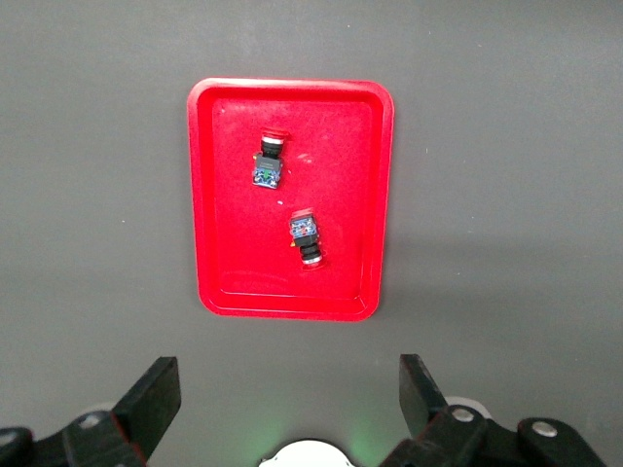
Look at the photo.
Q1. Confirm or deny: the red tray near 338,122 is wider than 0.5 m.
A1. no

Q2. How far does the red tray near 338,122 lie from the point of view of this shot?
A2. 0.506 m

